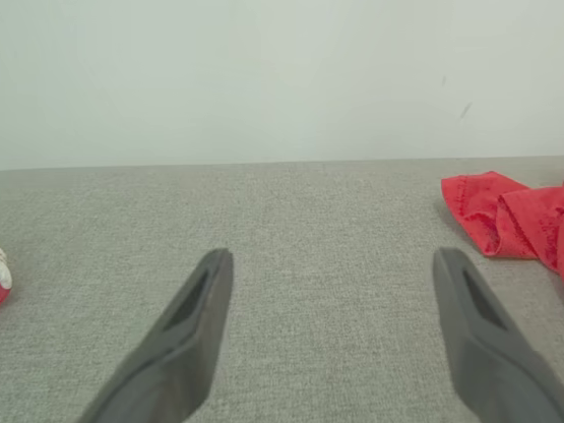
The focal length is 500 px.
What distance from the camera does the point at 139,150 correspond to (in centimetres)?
61.2

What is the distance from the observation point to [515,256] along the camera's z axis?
286mm

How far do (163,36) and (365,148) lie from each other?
264 millimetres

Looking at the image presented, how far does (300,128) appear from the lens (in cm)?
60.6

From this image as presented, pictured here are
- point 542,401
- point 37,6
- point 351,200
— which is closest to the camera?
point 542,401

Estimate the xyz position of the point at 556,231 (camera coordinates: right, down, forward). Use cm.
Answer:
(16.5, 1.2, 28.4)

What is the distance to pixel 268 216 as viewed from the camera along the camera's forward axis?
34.6 cm

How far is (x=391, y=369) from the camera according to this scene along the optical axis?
22.0 cm

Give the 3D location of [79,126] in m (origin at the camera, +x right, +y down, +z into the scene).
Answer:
(-0.233, -0.097, 0.599)

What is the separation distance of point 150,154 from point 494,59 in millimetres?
424

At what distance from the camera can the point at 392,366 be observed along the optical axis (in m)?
0.221

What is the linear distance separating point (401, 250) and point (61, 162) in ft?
1.533

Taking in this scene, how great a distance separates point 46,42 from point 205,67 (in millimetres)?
168

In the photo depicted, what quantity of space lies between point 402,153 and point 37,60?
16.93 inches

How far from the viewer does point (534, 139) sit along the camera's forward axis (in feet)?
2.033

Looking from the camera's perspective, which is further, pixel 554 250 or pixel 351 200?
pixel 351 200

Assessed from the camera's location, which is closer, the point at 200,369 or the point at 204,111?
the point at 200,369

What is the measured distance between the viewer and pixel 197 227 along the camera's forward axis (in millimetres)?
337

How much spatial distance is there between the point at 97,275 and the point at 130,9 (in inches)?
14.16

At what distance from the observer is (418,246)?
0.304 m

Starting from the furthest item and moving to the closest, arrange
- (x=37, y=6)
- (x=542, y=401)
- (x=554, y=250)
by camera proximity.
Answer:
(x=37, y=6)
(x=554, y=250)
(x=542, y=401)

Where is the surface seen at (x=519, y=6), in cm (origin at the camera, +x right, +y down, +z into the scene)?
(26.9, -23.3, 55.3)

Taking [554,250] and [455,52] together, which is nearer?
[554,250]
